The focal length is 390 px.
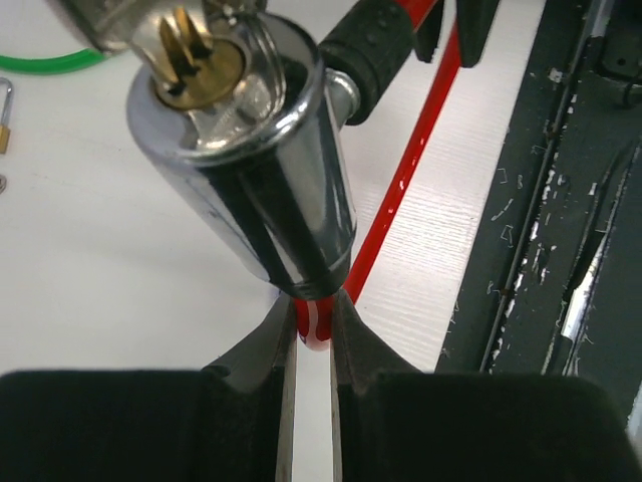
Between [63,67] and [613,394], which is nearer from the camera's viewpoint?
[613,394]

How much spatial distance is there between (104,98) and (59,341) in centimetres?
24.1

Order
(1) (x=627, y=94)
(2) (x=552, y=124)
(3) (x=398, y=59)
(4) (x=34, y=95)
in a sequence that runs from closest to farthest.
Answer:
1. (3) (x=398, y=59)
2. (1) (x=627, y=94)
3. (2) (x=552, y=124)
4. (4) (x=34, y=95)

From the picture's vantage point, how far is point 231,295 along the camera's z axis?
0.36 m

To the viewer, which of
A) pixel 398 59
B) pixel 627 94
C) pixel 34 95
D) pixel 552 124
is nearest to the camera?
pixel 398 59

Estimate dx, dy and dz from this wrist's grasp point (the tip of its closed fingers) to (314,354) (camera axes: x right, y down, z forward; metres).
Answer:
(-0.004, 0.080, 0.206)

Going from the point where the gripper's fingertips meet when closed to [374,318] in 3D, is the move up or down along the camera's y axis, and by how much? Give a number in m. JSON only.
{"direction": "down", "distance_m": 0.046}

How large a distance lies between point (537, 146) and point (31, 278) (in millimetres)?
500

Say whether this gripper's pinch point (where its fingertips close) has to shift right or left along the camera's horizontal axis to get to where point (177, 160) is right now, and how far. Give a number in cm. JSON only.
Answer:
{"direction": "left", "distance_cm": 1.9}

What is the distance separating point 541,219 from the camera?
33.7cm

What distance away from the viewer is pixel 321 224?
8.3 cm

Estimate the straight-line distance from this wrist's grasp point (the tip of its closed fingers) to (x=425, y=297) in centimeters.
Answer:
22.0

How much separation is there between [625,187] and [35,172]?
0.55 metres

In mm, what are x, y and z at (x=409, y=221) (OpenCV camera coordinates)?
(77, -22, 348)

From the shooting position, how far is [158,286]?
368mm

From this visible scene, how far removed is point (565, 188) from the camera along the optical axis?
0.34 metres

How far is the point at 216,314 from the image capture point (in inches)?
14.29

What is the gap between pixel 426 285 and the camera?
34.6 centimetres

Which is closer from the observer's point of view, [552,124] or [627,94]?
[627,94]

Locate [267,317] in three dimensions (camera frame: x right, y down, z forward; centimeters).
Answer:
(-1.6, 2.0, 10.9)

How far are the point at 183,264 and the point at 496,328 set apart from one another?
0.29 m

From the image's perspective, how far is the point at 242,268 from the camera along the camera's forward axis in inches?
14.21

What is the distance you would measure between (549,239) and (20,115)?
0.51m

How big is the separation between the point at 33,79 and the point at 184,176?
44.2 centimetres

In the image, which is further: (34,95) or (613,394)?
(34,95)

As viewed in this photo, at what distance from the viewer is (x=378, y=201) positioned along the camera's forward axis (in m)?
0.35

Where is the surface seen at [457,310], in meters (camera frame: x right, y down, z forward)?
(0.123, 0.059, 0.356)
